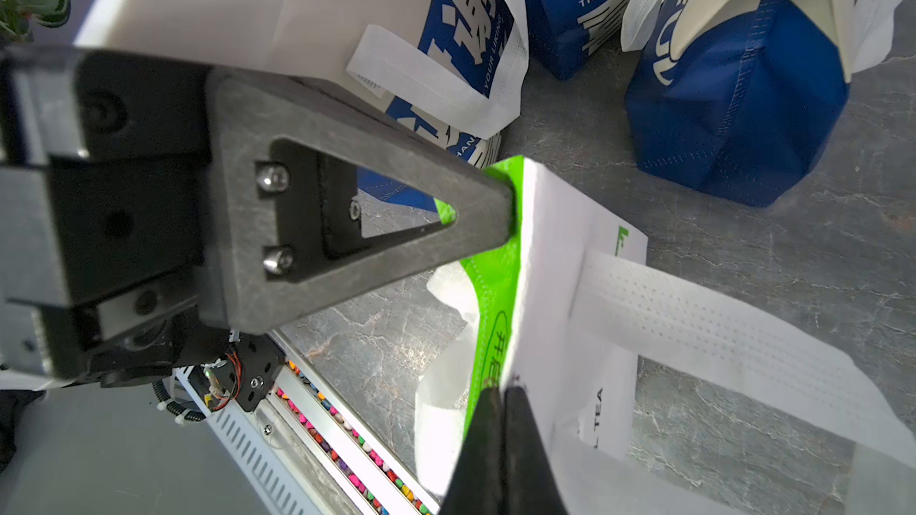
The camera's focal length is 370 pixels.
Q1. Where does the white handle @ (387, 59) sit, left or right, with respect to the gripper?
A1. left

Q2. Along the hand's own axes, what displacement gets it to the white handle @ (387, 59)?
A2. left 0.06 meters, up 0.07 meters, forward 0.14 meters

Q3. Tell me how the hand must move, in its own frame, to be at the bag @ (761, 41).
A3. right 0.14 meters, up 0.07 meters, forward 0.16 meters

